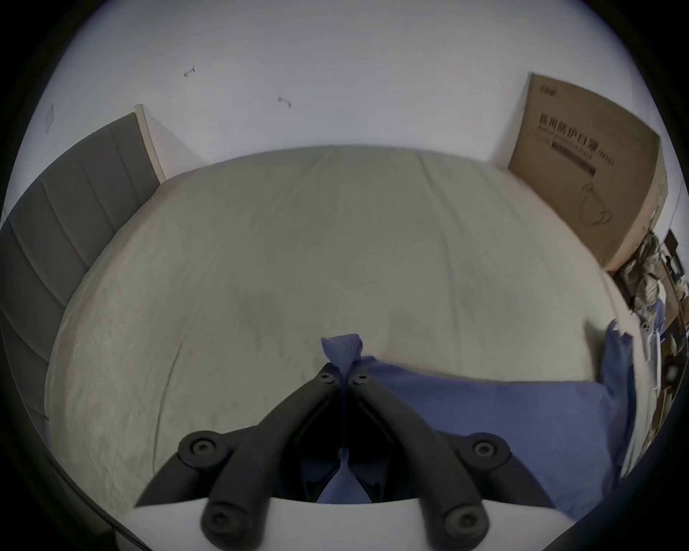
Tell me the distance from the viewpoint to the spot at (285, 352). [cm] Around 16.6 centimetres.
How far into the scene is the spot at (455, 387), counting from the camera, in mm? Around 138 millimetres.
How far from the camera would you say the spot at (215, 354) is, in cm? Around 15.9 centimetres.
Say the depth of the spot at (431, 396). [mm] Around 135 millimetres.
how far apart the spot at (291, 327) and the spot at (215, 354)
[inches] Around 3.2 inches.
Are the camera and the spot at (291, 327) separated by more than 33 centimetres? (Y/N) N.
